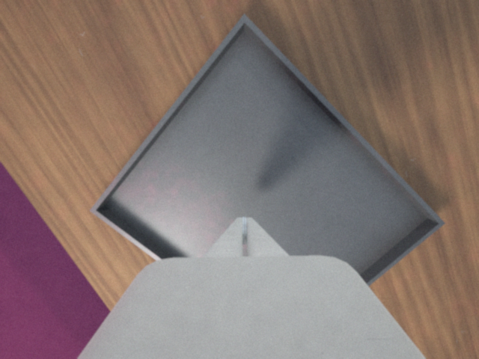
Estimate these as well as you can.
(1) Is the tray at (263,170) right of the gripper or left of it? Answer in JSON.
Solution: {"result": "right"}
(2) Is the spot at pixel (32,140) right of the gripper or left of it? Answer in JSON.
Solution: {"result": "left"}
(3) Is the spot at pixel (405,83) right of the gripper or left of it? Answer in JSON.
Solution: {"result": "right"}
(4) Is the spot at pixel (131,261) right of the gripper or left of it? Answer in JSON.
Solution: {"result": "left"}
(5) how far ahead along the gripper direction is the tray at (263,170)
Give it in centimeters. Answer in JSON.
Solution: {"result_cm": 2.4}
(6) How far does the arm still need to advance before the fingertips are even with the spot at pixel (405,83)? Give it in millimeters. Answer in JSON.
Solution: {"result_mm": 29}
